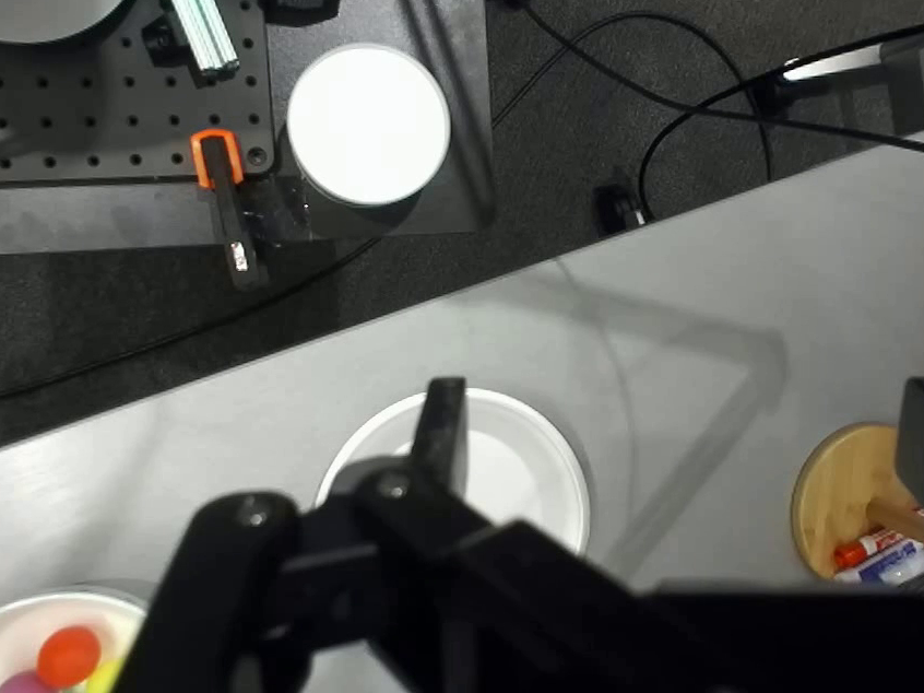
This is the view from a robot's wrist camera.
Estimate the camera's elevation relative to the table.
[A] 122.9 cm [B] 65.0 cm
B
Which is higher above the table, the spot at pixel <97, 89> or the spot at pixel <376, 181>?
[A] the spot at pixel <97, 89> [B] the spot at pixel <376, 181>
B
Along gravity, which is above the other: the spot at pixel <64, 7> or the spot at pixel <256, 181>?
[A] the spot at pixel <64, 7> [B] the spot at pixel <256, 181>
A
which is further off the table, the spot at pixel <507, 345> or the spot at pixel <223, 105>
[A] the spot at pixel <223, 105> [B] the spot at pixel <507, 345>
A
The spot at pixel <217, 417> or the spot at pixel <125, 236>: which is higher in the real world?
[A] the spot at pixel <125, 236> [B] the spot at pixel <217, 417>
A
